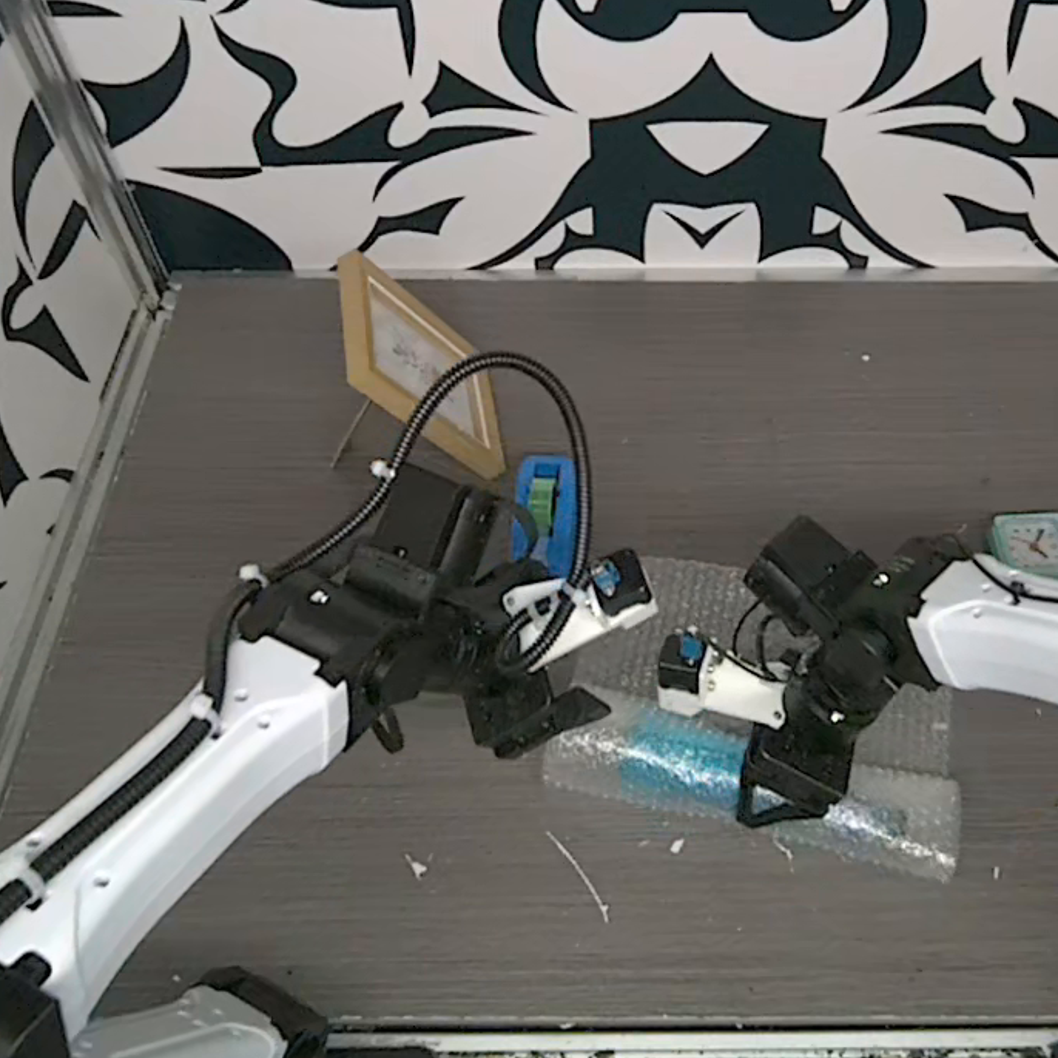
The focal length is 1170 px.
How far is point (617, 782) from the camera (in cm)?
86.2
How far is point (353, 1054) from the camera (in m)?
0.769
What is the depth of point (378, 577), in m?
0.639
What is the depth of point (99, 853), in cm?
45.6
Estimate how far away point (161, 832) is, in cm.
47.2
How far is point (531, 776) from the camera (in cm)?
88.7
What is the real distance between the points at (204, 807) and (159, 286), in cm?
88.8
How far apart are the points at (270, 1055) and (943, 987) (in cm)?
44.8
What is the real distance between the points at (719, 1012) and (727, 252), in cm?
73.4
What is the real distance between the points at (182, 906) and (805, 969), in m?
0.476
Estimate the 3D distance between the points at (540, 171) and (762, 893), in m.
0.695
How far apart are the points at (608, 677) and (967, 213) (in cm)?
62.5
